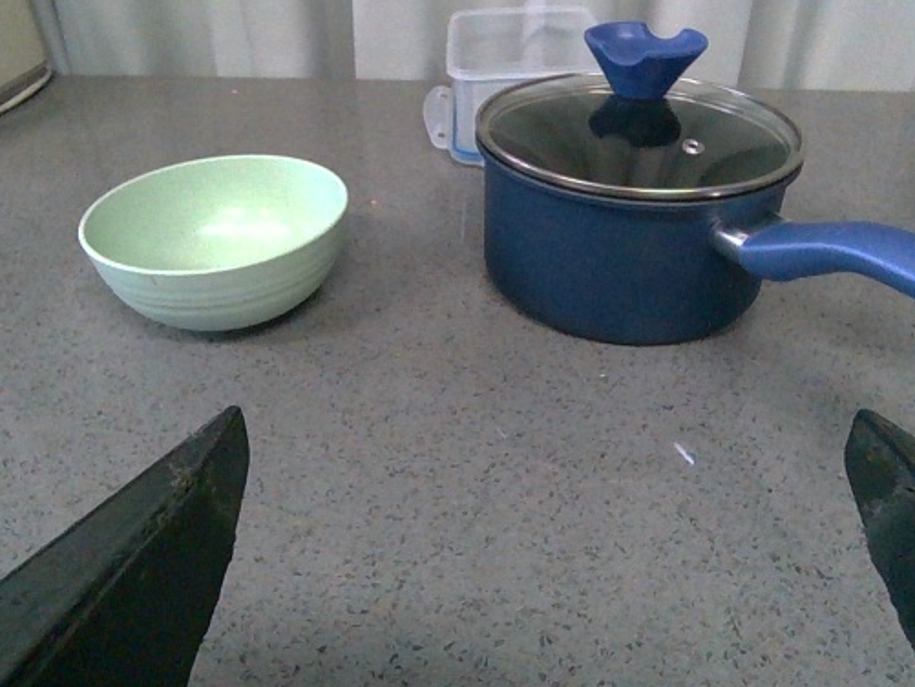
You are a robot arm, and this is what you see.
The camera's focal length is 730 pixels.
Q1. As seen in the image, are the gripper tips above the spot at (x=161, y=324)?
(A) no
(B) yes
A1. A

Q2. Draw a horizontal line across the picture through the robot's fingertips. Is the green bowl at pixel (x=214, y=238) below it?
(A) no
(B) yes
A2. A

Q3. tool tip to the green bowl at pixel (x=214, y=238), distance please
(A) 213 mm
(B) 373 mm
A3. B

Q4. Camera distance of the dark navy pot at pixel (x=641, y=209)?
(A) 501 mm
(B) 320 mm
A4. B

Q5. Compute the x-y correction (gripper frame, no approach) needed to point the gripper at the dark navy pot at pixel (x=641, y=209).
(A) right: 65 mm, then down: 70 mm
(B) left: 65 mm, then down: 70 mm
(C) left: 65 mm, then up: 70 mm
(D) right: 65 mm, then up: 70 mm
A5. A

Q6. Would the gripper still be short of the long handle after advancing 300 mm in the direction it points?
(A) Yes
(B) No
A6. B

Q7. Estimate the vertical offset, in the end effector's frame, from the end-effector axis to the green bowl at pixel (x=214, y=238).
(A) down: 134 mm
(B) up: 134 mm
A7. A

